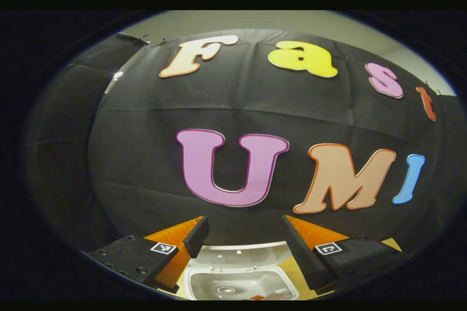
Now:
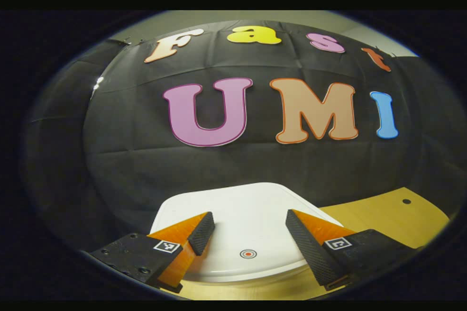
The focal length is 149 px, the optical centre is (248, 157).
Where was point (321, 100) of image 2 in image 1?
[356, 173]
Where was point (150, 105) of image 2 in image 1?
[160, 141]
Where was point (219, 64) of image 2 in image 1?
[251, 105]
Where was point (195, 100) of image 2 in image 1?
[214, 155]
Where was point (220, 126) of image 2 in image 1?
[238, 191]
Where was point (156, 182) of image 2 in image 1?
[164, 220]
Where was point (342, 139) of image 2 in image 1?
[357, 208]
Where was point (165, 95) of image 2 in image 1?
[179, 136]
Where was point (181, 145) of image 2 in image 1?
[193, 196]
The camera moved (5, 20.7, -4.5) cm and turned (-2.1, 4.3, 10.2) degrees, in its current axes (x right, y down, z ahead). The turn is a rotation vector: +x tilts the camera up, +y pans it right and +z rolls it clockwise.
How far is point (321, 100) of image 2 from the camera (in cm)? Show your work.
In image 1: (356, 173)
Lens distortion: too large to triangulate
Estimated depth ~ 43.5 cm
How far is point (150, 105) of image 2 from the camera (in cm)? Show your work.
In image 1: (160, 141)
Lens distortion: too large to triangulate
Estimated depth ~ 43.8 cm
